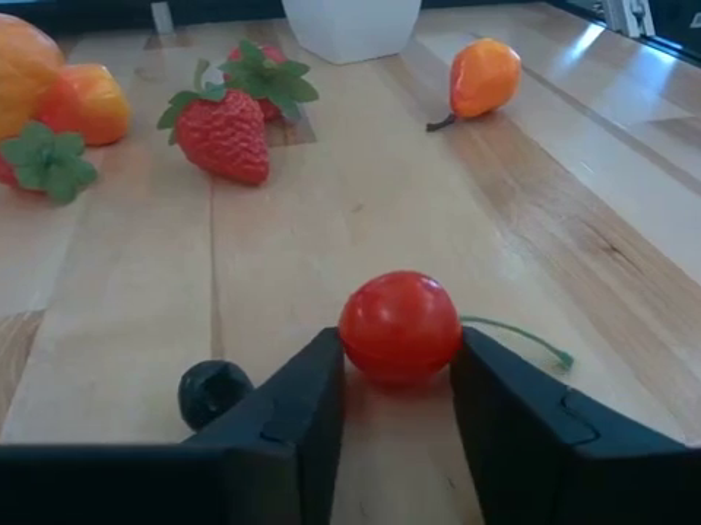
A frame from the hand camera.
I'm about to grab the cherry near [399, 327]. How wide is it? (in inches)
1.0 in
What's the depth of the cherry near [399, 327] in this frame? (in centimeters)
9.4 cm
